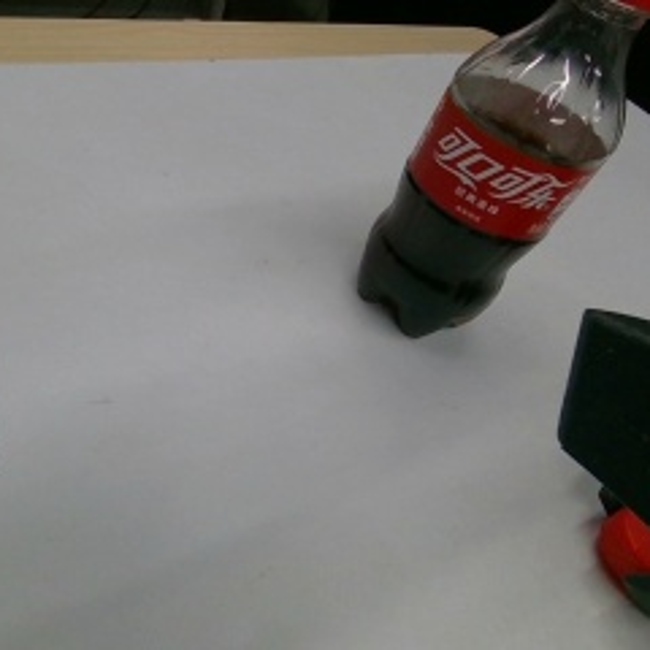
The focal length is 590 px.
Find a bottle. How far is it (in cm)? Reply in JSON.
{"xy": [515, 144], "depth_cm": 19.5}
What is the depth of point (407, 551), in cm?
20.0
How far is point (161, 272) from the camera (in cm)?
25.4
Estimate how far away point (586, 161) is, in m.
0.198
